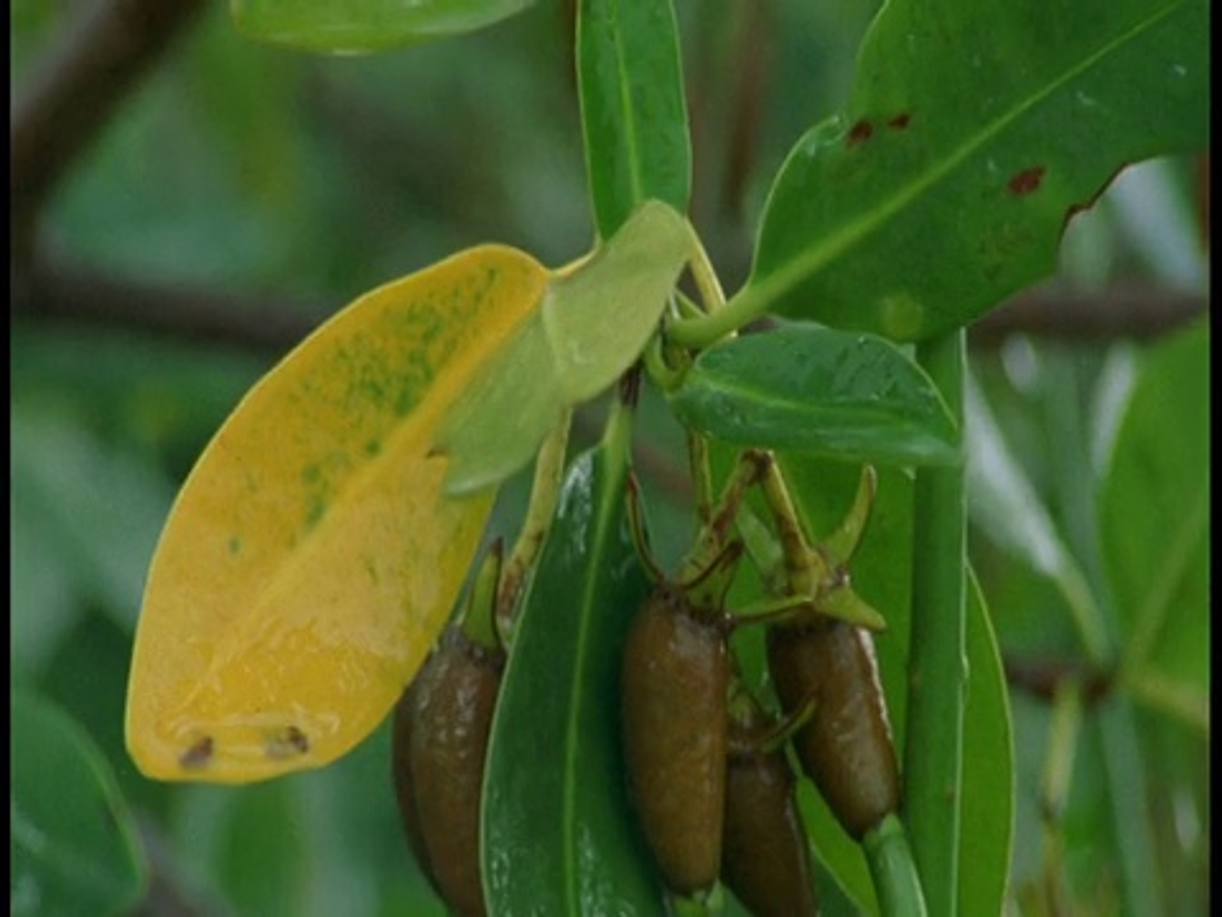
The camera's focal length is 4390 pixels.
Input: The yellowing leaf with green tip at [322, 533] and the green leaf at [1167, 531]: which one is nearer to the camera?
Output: The yellowing leaf with green tip.
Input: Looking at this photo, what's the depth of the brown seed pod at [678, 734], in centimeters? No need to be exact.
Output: 50 centimeters.
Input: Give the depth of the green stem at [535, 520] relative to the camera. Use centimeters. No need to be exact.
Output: 51 centimeters.
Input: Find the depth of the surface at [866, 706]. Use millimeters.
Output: 501 millimeters.
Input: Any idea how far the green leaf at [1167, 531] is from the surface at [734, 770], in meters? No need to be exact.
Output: 0.30 meters.
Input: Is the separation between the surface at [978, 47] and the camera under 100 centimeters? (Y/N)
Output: Y.
